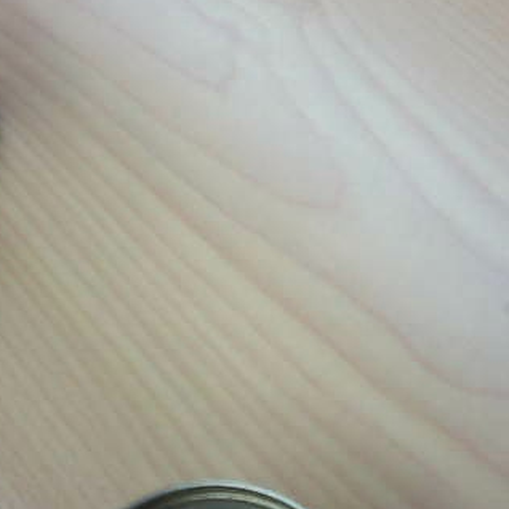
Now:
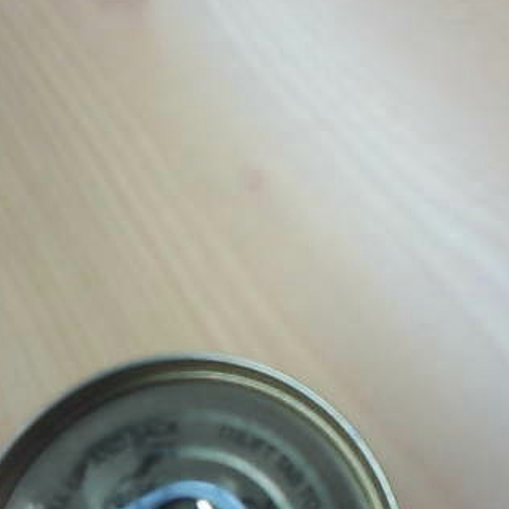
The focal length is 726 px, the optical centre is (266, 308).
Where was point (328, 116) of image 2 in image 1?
out of view
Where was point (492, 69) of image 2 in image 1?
out of view
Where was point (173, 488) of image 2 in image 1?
moved
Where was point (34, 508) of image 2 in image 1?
moved
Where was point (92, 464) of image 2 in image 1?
moved
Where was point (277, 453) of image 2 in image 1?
moved
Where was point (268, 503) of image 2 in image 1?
moved
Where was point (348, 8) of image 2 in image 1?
out of view
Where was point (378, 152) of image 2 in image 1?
out of view
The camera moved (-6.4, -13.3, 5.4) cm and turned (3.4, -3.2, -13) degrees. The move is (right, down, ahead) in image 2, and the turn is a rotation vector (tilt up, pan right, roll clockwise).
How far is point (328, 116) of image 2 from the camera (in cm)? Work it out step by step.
In image 1: out of view, so can't triangulate
Depth: about 23.0 cm
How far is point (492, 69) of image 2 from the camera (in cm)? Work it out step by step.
In image 1: out of view, so can't triangulate
Depth: about 23.4 cm
